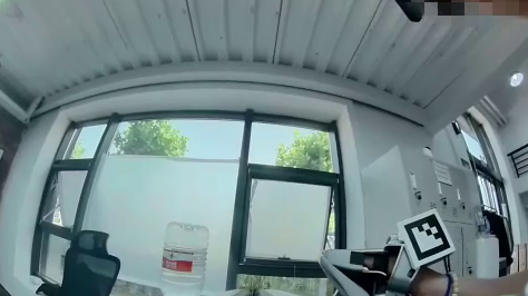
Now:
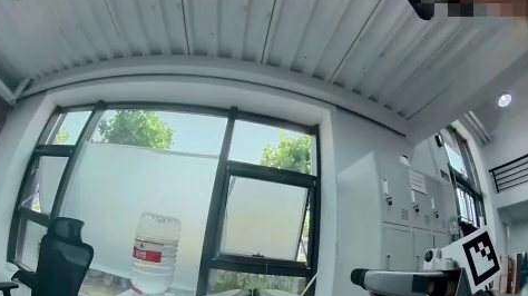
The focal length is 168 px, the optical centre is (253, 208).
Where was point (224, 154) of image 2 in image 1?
[244, 157]
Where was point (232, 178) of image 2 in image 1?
[253, 181]
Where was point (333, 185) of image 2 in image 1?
[357, 181]
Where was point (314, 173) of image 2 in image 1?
[336, 170]
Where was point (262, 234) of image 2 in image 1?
[287, 236]
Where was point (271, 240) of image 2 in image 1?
[297, 242]
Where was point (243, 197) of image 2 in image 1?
[266, 200]
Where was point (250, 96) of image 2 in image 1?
[264, 97]
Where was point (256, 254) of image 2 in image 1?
[282, 257]
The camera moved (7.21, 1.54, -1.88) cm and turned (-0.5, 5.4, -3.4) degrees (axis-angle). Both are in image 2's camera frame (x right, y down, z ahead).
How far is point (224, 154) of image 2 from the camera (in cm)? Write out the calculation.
Same point in image 1: (244, 157)
Lens distortion: small
With the camera's turn undone = (244, 157) rotated by (0.5, -5.4, 3.4) degrees = (231, 154)
Parallax in x = 231 - 224 = 7 px, too small to triangulate
Estimated depth ≈ 156.4 cm
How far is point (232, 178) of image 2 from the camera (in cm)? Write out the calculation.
Same point in image 1: (253, 181)
Lens distortion: small
With the camera's turn undone = (253, 181) rotated by (0.5, -5.4, 3.4) degrees = (239, 179)
Parallax in x = 239 - 232 = 7 px, too small to triangulate
Estimated depth ≈ 166.3 cm
